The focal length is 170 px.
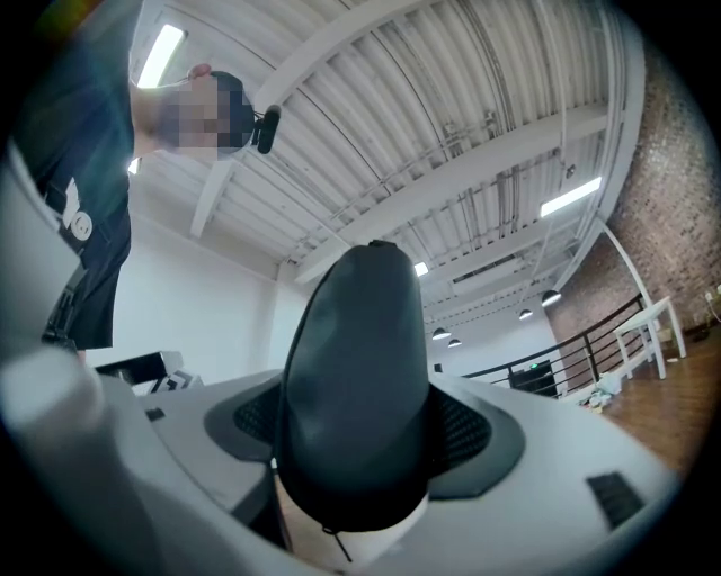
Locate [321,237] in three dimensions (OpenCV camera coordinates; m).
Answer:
(-0.569, -0.692, 2.354)

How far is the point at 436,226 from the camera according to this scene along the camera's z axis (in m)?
2.316

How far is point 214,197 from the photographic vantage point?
1.281 m

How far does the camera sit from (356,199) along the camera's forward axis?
186.9 cm

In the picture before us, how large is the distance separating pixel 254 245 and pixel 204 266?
2.631 feet

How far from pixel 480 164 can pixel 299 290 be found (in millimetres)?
2857

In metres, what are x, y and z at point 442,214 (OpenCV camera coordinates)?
(1.115, -0.995, 2.124)

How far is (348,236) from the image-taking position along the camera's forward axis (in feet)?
6.701

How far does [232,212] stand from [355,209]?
5.304ft

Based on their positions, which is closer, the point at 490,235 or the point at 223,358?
the point at 223,358

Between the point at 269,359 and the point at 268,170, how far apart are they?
7.041 ft

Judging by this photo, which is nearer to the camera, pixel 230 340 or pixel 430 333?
pixel 230 340

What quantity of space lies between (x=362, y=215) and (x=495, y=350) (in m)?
5.880

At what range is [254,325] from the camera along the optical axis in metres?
2.074

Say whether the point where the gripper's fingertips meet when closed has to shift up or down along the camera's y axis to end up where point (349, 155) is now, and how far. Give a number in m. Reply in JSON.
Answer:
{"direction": "up", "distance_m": 1.353}

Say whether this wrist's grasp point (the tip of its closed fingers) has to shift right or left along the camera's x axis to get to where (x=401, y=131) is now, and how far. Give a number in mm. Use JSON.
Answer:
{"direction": "right", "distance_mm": 388}

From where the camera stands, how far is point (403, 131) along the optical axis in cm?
126.1

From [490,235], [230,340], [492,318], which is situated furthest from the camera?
[492,318]

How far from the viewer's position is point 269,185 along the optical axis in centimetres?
150.2

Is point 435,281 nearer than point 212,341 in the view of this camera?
No

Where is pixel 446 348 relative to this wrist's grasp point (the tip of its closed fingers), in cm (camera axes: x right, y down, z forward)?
(307.9, 218.9, 546.3)

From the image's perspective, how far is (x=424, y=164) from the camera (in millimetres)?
1560

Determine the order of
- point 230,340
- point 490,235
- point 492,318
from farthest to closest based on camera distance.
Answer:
point 492,318, point 490,235, point 230,340

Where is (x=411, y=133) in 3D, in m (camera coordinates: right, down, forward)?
(0.484, -1.475, 1.278)

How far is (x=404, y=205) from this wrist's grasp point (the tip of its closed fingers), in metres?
1.859

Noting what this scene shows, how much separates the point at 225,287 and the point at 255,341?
82.8 cm

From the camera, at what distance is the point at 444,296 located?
4474mm
